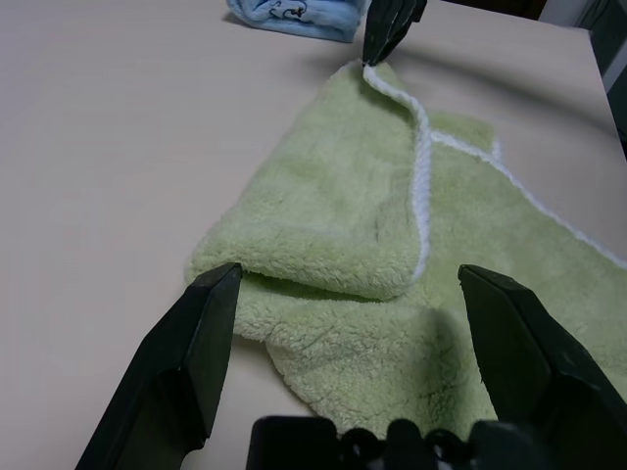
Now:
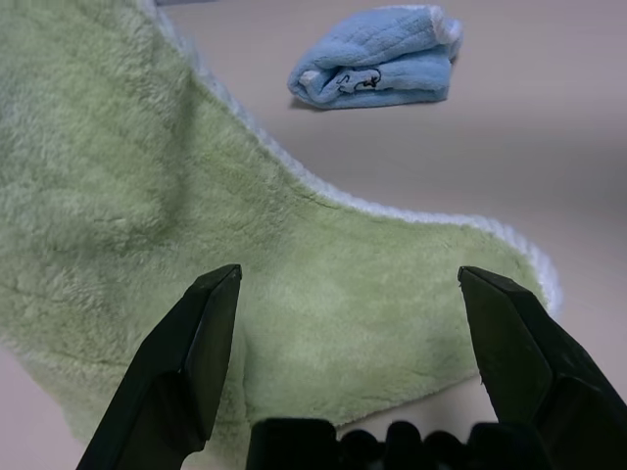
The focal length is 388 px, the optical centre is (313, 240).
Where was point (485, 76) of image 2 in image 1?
hidden
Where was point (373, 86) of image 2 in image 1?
[299, 16]
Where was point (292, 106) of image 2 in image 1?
[224, 18]
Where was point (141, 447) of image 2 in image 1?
on the gripper
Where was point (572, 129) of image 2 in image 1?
[437, 75]
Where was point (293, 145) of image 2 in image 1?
[225, 44]
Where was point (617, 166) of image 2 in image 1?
[462, 97]
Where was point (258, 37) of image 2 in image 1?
out of view
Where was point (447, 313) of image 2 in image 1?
[360, 135]
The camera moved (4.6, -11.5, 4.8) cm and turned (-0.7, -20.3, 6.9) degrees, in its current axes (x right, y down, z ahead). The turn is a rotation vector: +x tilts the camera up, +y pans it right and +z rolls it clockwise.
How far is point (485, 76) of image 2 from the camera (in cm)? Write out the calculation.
In image 1: hidden, so can't triangulate
Estimated depth ≈ 35.6 cm
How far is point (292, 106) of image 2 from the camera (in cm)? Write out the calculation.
In image 1: (224, 18)
Lens distortion: small
Corrected for the turn = (224, 18) rotated by (0.7, 20.3, -6.9) degrees = (337, 22)
Parallax in y = 22 − 106 = -84 px
Pixels from centre = 22 − 240 = -218 px
Depth = (focal length × move down − pixels from centre × move ahead) / parallax = (388 × (-11.5) − (-218) × 4.8) / (-84) = (-4462 − (-1046.4)) / (-84) = -3415.6 / (-84) = 40.7 cm
